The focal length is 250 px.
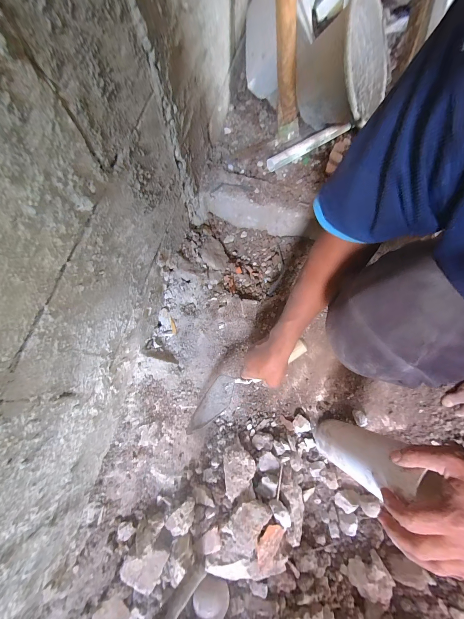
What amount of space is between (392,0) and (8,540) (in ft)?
4.86

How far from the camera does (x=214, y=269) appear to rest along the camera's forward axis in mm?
668

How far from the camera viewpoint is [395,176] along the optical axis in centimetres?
22.2

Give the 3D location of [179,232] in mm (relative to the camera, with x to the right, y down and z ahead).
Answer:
(-127, -188, 607)

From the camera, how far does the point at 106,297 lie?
1.279 ft

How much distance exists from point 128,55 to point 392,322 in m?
0.43

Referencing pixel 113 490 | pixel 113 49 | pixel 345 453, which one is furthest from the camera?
pixel 113 490

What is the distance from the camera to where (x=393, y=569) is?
0.47m

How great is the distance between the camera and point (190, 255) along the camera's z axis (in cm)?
65.1

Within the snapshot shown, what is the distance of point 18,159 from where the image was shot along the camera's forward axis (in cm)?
21.4

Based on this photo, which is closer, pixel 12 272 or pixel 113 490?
pixel 12 272

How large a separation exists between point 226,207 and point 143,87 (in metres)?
0.34

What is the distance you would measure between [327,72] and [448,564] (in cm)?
89.0

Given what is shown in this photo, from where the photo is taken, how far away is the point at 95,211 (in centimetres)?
31.9

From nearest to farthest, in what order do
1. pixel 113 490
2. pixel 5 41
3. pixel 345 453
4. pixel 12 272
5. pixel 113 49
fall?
pixel 5 41 < pixel 12 272 < pixel 113 49 < pixel 345 453 < pixel 113 490

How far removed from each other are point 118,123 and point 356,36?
2.212 feet

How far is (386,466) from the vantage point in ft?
1.07

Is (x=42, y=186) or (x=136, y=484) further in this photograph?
(x=136, y=484)

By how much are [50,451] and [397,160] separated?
1.746 feet

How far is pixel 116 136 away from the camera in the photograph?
1.042 ft

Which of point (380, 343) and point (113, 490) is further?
point (113, 490)

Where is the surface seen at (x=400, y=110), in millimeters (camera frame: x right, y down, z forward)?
(128, -151, 190)

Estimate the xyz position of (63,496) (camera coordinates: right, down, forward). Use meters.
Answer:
(-0.276, 0.305, 0.409)
